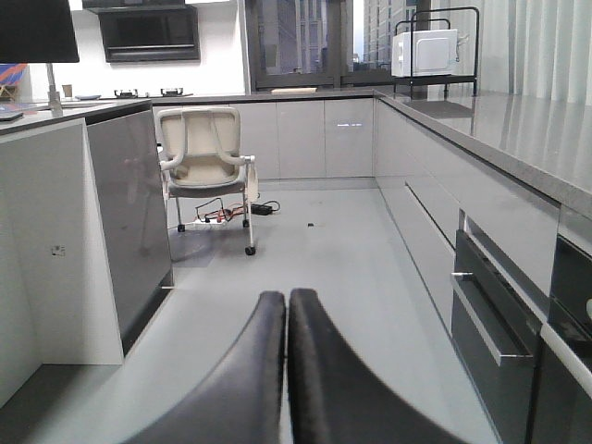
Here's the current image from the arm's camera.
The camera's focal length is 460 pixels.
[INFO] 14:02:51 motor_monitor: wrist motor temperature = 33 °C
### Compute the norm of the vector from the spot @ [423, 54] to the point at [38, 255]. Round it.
2.1 meters

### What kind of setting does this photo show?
It shows an indoor room with long counters and cabinets around a smooth, pale grey floor.

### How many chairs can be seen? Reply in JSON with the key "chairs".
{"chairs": 1}

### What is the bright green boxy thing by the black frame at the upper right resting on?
The boxy thing by the black frame is white, not bright green, and it is above the right-hand counter.

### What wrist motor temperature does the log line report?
The log line reports a wrist motor temperature of 33 °C.

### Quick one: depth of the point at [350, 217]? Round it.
3.2 meters

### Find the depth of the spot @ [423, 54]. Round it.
2.5 meters

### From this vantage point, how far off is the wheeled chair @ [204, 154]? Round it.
2.5 meters

